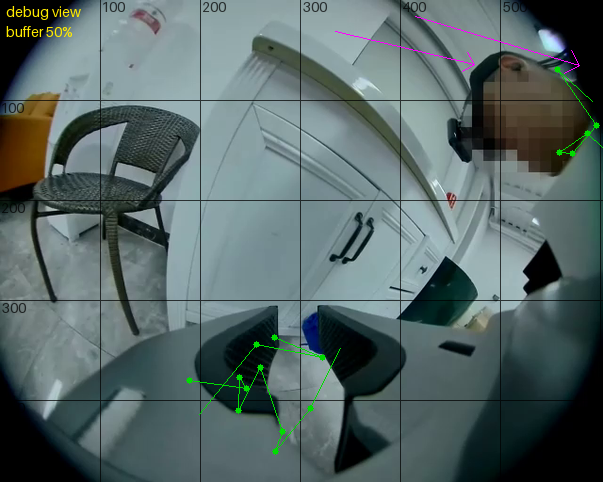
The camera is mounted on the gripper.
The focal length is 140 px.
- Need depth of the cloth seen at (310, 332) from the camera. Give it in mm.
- 370 mm
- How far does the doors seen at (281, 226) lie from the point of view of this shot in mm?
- 257 mm
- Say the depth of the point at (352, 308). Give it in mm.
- 446 mm
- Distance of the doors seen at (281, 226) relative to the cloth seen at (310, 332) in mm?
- 327 mm
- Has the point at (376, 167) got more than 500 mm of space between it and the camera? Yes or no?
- no
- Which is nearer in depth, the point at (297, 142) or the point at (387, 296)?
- the point at (297, 142)
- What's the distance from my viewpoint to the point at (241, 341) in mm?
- 65 mm
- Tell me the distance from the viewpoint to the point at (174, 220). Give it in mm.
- 193 mm
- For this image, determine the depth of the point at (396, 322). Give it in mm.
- 70 mm
